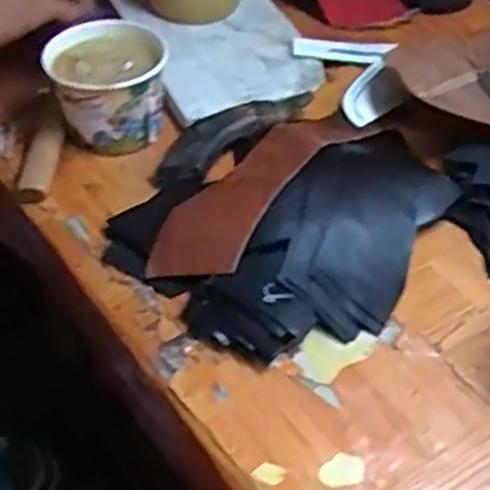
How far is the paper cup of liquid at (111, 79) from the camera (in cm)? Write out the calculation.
Opposite edges: (105, 19), (105, 155)
Physical span: about 11.3 cm
Apparent span = 155 - 19 = 136 px
Focal length: about 780 px
Distance = focal length * physical span / apparent span = 780 * 11.3 / 136 = 64.8 cm
